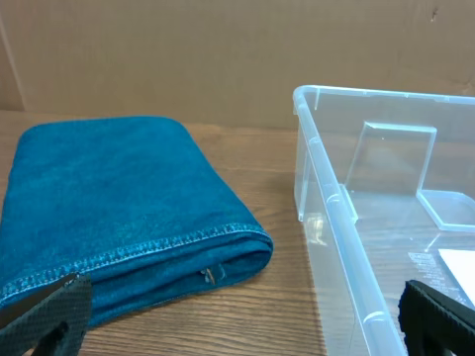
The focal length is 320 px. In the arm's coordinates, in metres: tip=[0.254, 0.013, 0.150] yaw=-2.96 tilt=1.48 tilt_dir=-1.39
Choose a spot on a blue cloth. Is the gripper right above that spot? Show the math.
Blue cloth: at (123, 213)
Spot straight below the gripper: below the picture
Offset right in the picture ≈ -0.100 m
Offset up in the picture ≈ 0.161 m
Picture right, in the arm's axes = (cos(yaw), sin(yaw)) = (cos(-2.96), sin(-2.96)) = (-0.984, -0.181)
Picture up, in the arm's axes = (-sin(yaw), cos(yaw)) = (0.181, -0.984)
Move = offset right × picture right + offset up × picture up = -0.100 × (-0.984, -0.181) + 0.161 × (0.181, -0.984) = (0.128, -0.140) m
Target = tip + move = (0.254, 0.013) + (0.128, -0.140) = (0.382, -0.127) m
Distance to move = √(0.128² + (-0.140)²) = 0.190 m
Lined up (within 0.02 m)? 0.190 ≥ 0.02, so no
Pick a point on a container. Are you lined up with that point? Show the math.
Container: at (427, 184)
Spot straight below the gripper: below the picture
Offset right in the picture ≈ 0.256 m
Offset up in the picture ≈ 0.303 m
Picture right, in the arm's axes = (cos(yaw), sin(yaw)) = (cos(-2.96), sin(-2.96)) = (-0.984, -0.181)
Picture up, in the arm's axes = (-sin(yaw), cos(yaw)) = (0.181, -0.984)
Move = offset right × picture right + offset up × picture up = 0.256 × (-0.984, -0.181) + 0.303 × (0.181, -0.984) = (-0.197, -0.344) m
Target = tip + move = (0.254, 0.013) + (-0.197, -0.344) = (0.057, -0.331) m
Distance to move = √((-0.197)² + (-0.344)²) = 0.396 m
Lined up (within 0.02 m)? 0.396 ≥ 0.02, so no
